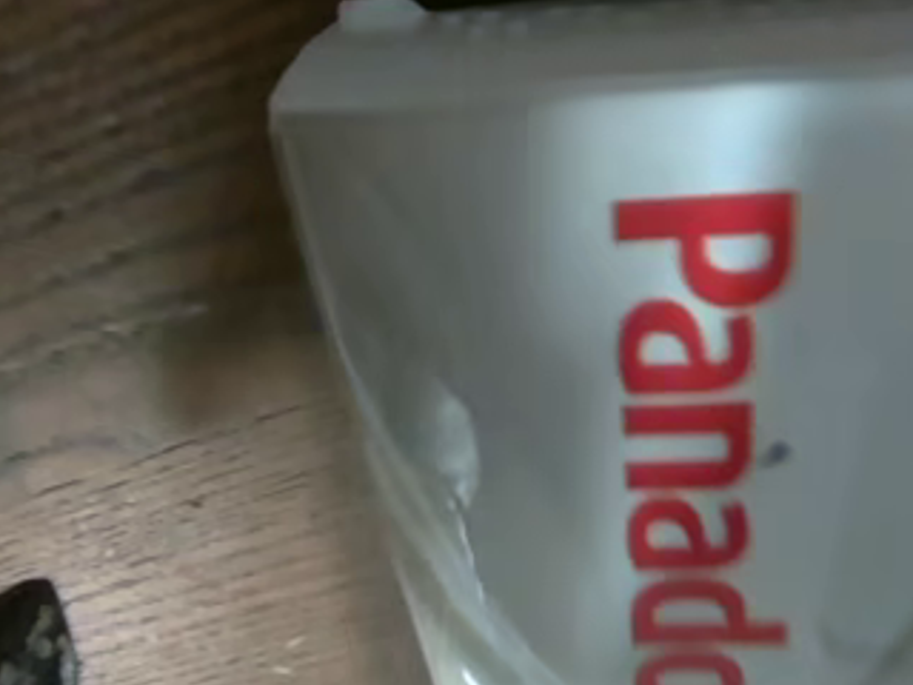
- Is the panadol box at (714,326) leftwards compared to the claw? (Y/N)
- N
- In the wrist camera's image, what's the vertical gap between the panadol box at (714,326) and the gripper's pointing direction?
- Up: 1.6 in
